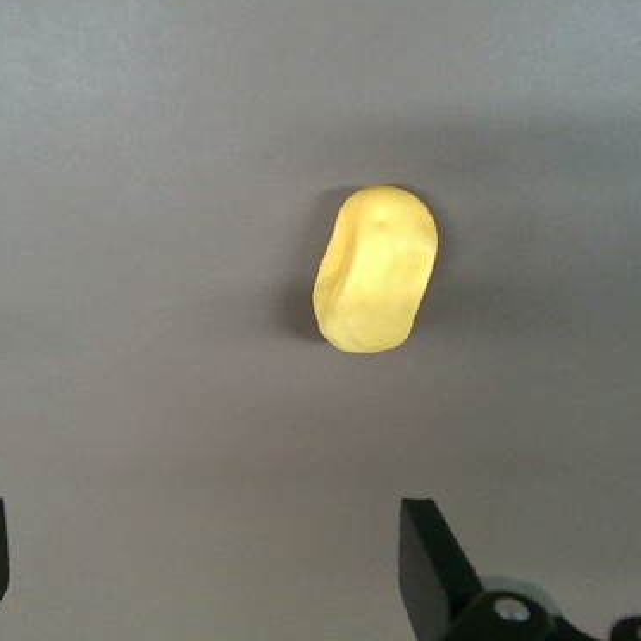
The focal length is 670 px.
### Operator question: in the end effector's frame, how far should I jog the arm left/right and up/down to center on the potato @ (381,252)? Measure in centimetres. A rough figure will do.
8 centimetres to the right, then 7 centimetres up

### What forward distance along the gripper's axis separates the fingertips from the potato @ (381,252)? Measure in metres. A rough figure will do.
Roughly 0.17 metres

